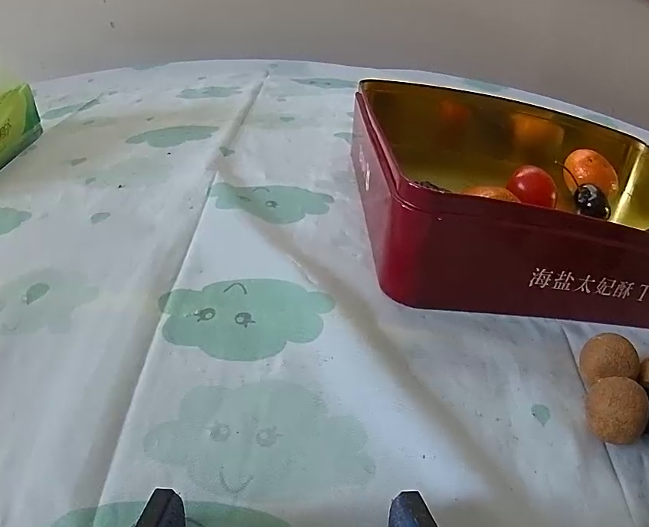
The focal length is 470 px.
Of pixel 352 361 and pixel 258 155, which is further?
pixel 258 155

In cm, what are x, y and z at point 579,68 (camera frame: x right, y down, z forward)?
(39.8, -33.1, 62.5)

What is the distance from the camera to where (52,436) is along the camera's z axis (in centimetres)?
12.6

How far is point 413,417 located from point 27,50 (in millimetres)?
840

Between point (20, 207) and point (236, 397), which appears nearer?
point (236, 397)

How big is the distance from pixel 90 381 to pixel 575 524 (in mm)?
169

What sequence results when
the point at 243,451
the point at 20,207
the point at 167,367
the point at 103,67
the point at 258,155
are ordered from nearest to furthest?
the point at 243,451
the point at 167,367
the point at 20,207
the point at 258,155
the point at 103,67

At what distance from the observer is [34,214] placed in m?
0.24

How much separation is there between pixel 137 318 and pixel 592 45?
2.484 ft

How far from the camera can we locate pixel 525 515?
0.382 feet

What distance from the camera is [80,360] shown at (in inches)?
6.05

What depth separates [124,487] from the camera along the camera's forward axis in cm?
11.5

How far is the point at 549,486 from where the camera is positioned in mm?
125

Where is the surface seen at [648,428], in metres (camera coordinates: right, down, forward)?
(0.124, 0.052, 0.139)

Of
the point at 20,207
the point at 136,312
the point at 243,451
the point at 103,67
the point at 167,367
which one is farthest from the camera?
the point at 103,67

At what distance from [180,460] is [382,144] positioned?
0.15 metres

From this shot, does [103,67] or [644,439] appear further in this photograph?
[103,67]

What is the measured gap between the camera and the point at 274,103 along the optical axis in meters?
0.41

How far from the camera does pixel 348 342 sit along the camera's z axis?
0.17 metres

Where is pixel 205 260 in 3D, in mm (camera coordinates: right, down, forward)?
(-52, -3, 206)

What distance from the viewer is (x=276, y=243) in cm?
21.7

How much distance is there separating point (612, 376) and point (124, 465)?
16.6 centimetres
